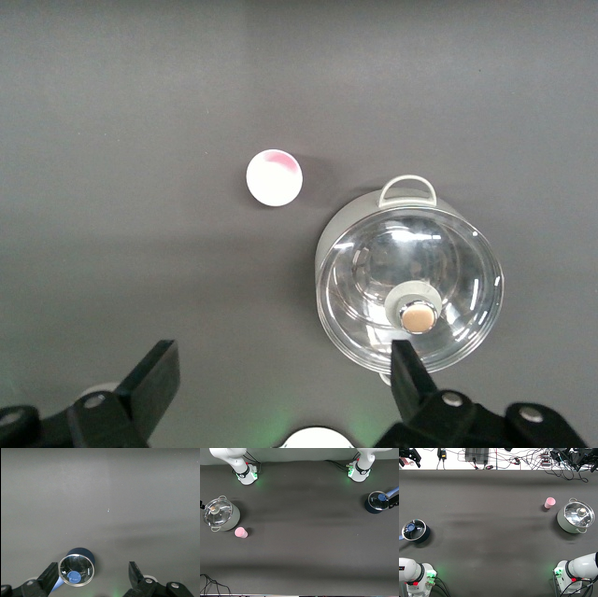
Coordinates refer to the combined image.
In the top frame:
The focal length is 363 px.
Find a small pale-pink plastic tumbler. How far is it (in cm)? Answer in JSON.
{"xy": [273, 176], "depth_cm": 55.1}
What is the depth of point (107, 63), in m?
0.53
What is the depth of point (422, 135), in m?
0.54
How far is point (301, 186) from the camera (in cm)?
56.6
